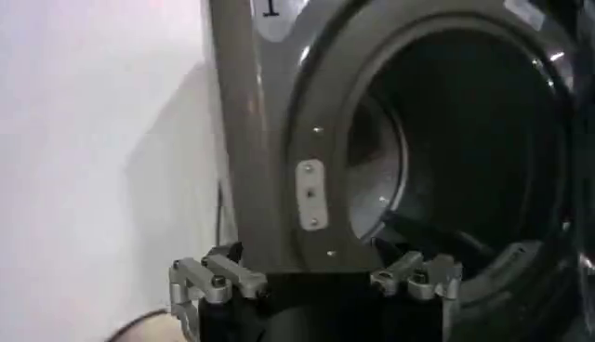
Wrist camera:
Input: Camera-wise, pixel (313,230) or pixel (208,233), which is closer?
Output: pixel (313,230)
Input: From where the camera stands, is pixel (297,166) or pixel (70,305) closer?
Output: pixel (297,166)
Input: Depth estimate for pixel (53,142), please. Round it.
Output: 41 in
Input: how far away is pixel (53,142) from pixel (297,166)
Round it.
Output: 42 in
Input: Could you estimate how far pixel (218,98) is from the camera? Round it.
Output: 16 in
